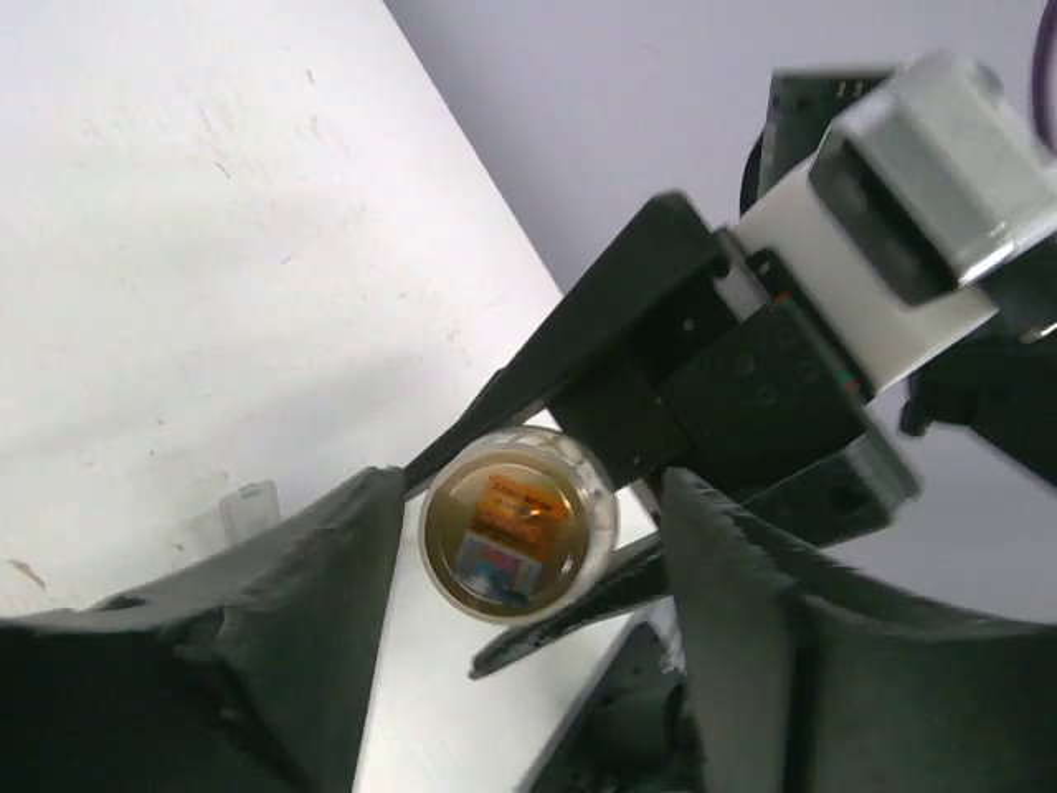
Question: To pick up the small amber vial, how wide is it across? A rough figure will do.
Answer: About 0.05 metres.

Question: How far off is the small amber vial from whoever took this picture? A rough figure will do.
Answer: About 0.14 metres.

